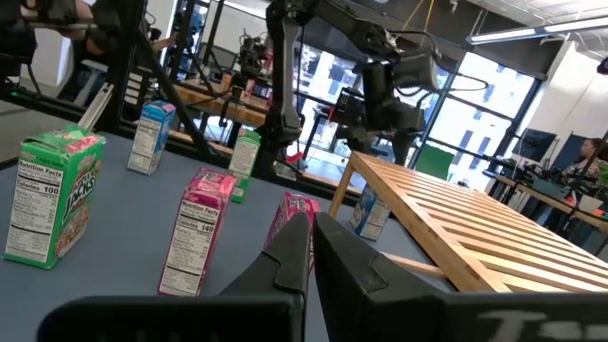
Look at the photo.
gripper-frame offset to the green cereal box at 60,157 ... 0.197 m left, 0.023 m down and 0.163 m forward.
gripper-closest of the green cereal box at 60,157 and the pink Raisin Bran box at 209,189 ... The pink Raisin Bran box.
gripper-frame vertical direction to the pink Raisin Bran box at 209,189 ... Down.
